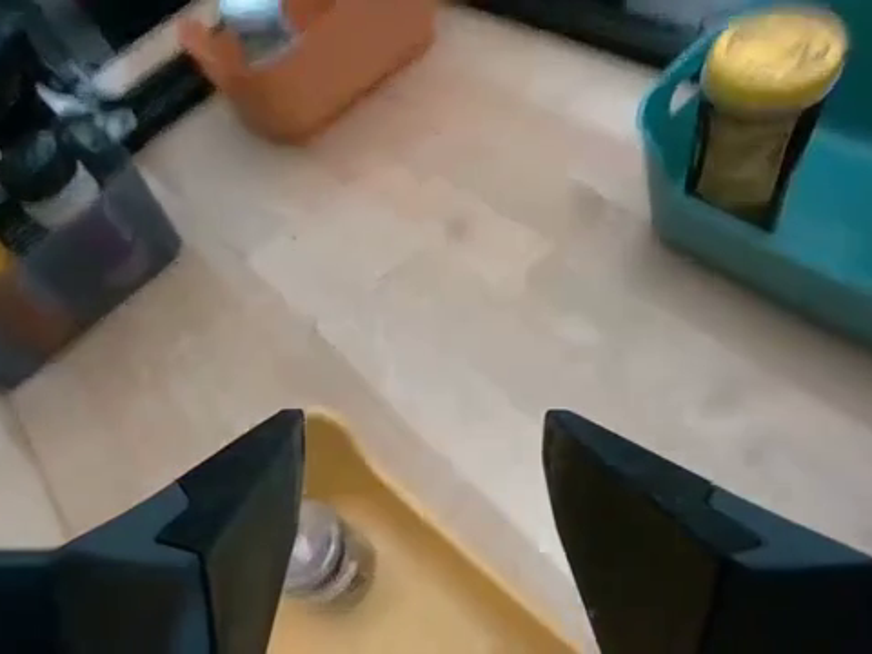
forward TCP travel left to the teal bin at pixel column 840, row 289: 0.149m
end effector lateral offset to the teal bin at pixel column 840, row 289: 0.194m right
TCP aim correction toward the grey-lidded jar at pixel column 335, row 556: 0.025m left / 0.116m down
fingertip advance needed to reach the grey-lidded jar at pixel column 335, row 556: 0.097m
